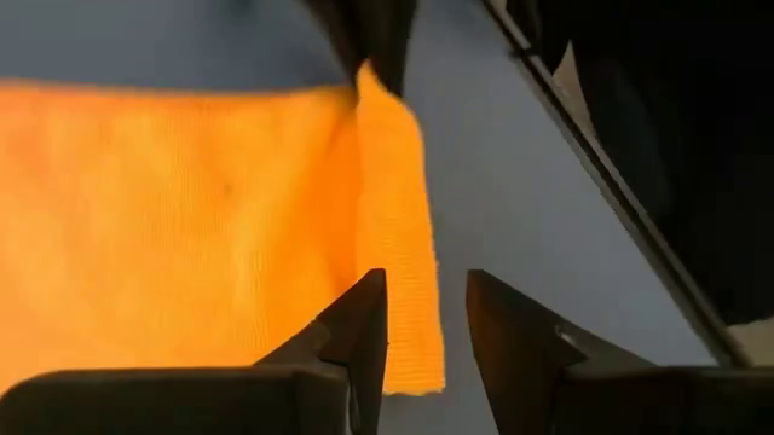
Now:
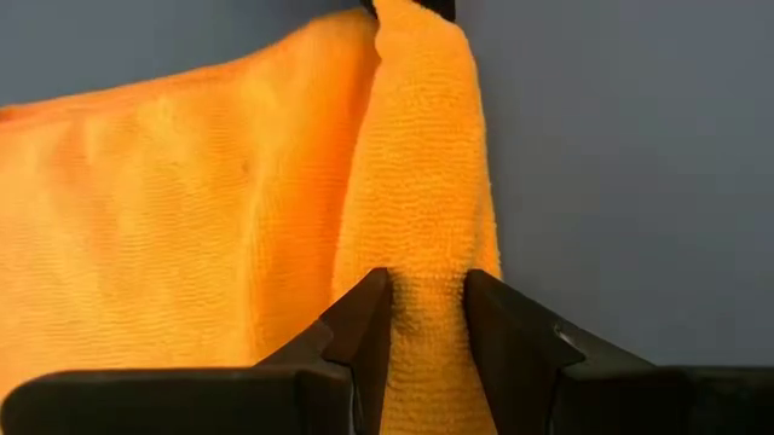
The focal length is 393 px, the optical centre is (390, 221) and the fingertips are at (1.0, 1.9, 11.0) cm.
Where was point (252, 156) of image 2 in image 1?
[235, 181]
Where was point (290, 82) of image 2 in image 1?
[278, 130]
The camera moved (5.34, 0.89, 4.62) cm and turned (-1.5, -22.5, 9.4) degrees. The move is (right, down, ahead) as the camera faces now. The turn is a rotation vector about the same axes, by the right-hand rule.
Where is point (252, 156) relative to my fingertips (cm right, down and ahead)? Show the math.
In image 1: (235, 181)
Lens distortion: small
Corrected for the turn = (235, 181) rotated by (1.5, 22.5, -9.4) degrees = (391, 186)
Shift in x = 391 − 252 = 139 px
Pixels from centre = 391 − 390 = 1 px
Depth = (focal length × move right − pixels from centre × move ahead) / shift = (393 × 5.34 − 1 × 4.62) / 139 = (2098.62 − 4.62) / 139 = 2094 / 139 = 15.1 cm
Right of the camera = (x − centre x) × depth / focal length = (252 − 390) × 15.1 / 393 = -5.3 cm
Down from the camera = (y − centre y) × depth / focal length = (156 − 221) × 15.1 / 393 = -2.5 cm
Offset = (right, down, depth) − fingertips = (-5.3, -2.5, 15.1) − (1.0, 1.9, 11.0) = (-6.3, -4.4, 4.1) cm
Would closing now pinch that exact spot? no
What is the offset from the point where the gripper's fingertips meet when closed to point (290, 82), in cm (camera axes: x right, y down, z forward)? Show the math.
In image 1: (278, 130)
Lens distortion: small
Corrected for the turn = (278, 130) rotated by (1.5, 22.5, -9.4) degrees = (421, 129)
Shift in x = 421 − 290 = 131 px
Pixels from centre = 421 − 390 = 31 px
Depth = (focal length × move right − pixels from centre × move ahead) / shift = (393 × 5.34 − 31 × 4.62) / 131 = (2098.62 − 143.22) / 131 = 1955.4 / 131 = 14.9 cm
Right of the camera = (x − centre x) × depth / focal length = (290 − 390) × 14.9 / 393 = -3.8 cm
Down from the camera = (y − centre y) × depth / focal length = (82 − 221) × 14.9 / 393 = -5.3 cm
Offset = (right, down, depth) − fingertips = (-3.8, -5.3, 14.9) − (1.0, 1.9, 11.0) = (-4.8, -7.2, 3.9) cm
Would closing now pinch that exact spot? no
